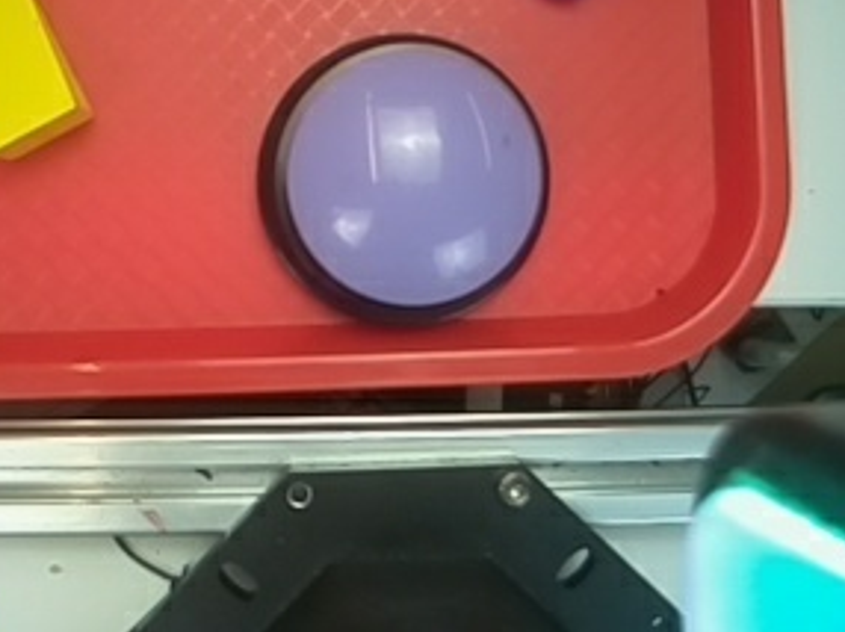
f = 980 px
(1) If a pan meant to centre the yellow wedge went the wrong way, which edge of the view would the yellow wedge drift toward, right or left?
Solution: left
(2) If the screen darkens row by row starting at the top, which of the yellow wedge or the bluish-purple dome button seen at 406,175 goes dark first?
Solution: the yellow wedge
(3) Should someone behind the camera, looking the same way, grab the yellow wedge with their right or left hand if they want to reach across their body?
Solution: right
